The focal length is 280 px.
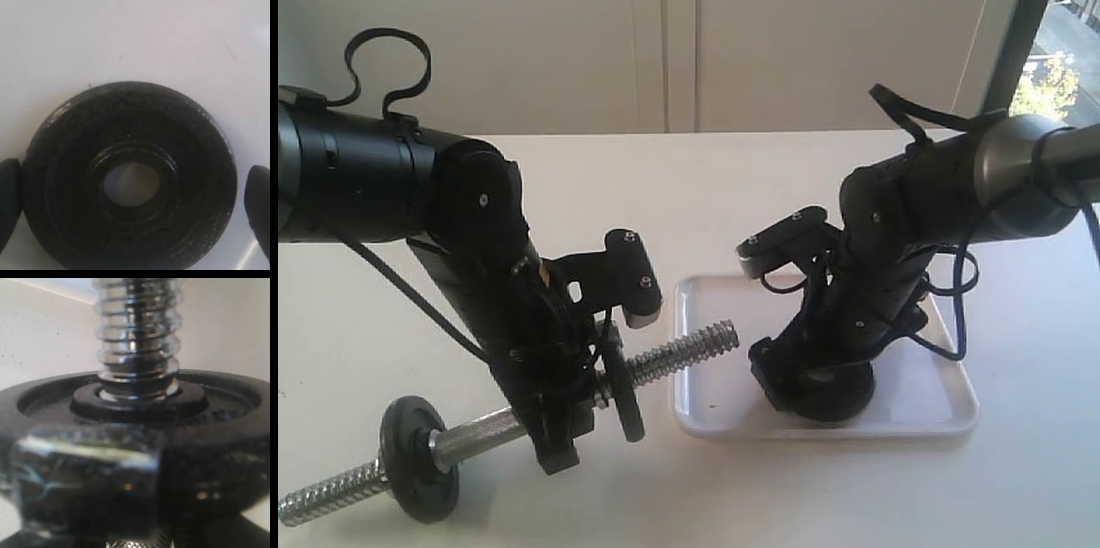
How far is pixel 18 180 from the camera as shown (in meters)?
0.108

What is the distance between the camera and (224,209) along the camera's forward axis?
117mm

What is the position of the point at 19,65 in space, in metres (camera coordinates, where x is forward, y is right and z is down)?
(0.118, -0.049, -0.029)

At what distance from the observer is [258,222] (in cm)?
9.2

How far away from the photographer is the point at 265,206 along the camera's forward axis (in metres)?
0.097

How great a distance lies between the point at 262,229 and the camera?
9.0 centimetres

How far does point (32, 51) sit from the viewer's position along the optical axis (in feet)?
0.385

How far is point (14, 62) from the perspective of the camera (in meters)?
0.118

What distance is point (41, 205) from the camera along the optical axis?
110 millimetres

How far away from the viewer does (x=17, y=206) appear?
0.090 meters

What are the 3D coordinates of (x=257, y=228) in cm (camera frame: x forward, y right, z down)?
(9.3, 4.0, 3.1)
